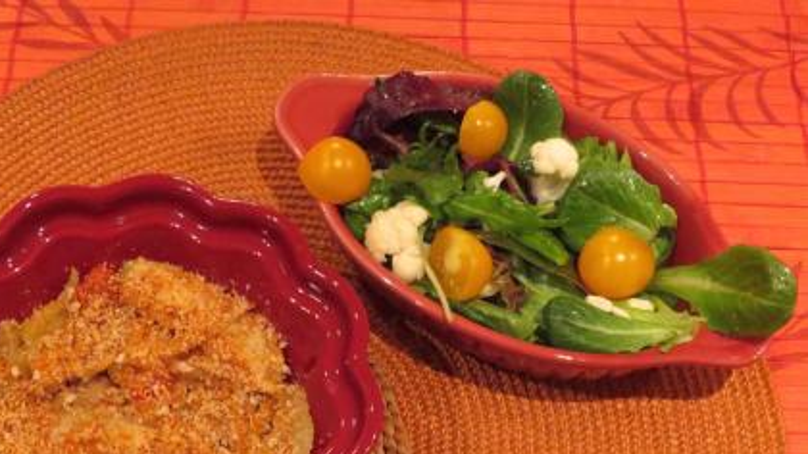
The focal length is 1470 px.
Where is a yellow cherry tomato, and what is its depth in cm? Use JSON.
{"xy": [616, 264], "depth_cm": 47.6}
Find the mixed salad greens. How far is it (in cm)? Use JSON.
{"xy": [531, 222], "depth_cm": 48.7}
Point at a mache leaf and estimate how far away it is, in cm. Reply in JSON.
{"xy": [612, 327], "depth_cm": 47.0}
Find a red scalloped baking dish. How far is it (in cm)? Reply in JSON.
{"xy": [39, 279], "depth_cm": 47.2}
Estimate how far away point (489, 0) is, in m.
0.593
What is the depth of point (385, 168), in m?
0.509
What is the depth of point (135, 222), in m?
0.474
